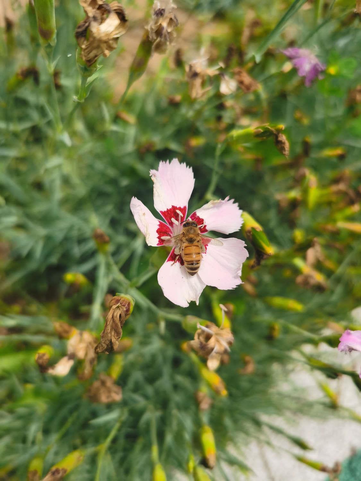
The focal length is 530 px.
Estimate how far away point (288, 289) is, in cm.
20.3
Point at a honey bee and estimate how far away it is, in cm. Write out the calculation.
Position in the image: (190, 246)
Opposite edges: (187, 220), (193, 275)
Size in pixels = sqrt((193 - 187)^2 + (275 - 220)^2) = 55 px
Actual size ≈ 1.3 cm
Distance from the camera = focal length * actual size / size in pixels = 530 * 1.3 / 55 = 12.5 cm
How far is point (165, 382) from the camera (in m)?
0.184
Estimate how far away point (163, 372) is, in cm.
18.6
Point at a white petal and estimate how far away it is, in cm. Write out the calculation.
Position in the image: (172, 185)
Opposite edges: (164, 218), (177, 158)
Size in pixels = sqrt((177 - 164)^2 + (218 - 158)^2) = 61 px
Actual size ≈ 1.4 cm
Distance from the camera = focal length * actual size / size in pixels = 530 * 1.4 / 61 = 12.2 cm
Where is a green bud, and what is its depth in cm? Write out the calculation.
Position in the image: (140, 59)
Opposite edges: (127, 90), (149, 33)
Size in pixels = sqrt((149 - 127)^2 + (90 - 33)^2) = 61 px
Actual size ≈ 1.6 cm
Distance from the camera = focal length * actual size / size in pixels = 530 * 1.6 / 61 = 13.9 cm
